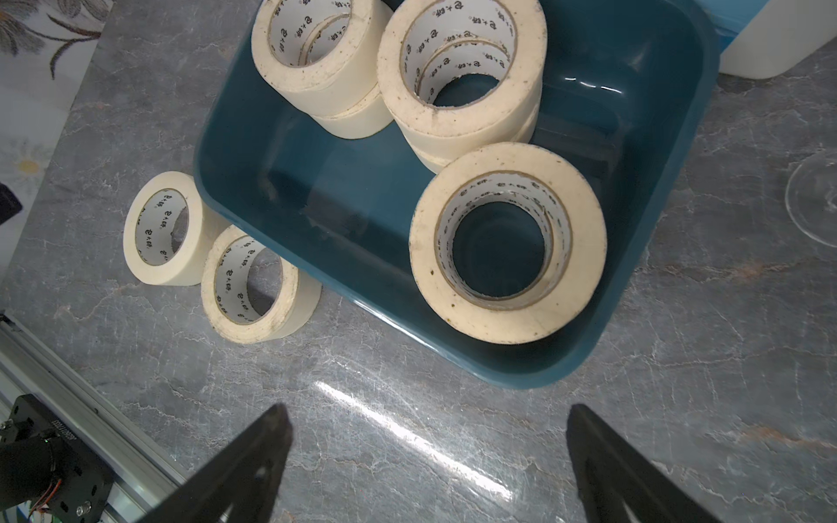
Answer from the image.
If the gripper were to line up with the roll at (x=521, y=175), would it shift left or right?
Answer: Right.
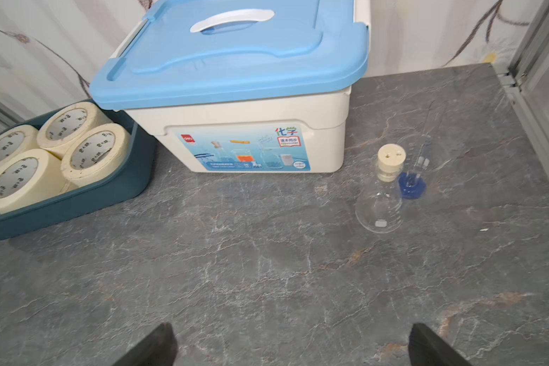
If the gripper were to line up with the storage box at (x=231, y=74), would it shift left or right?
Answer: Left.
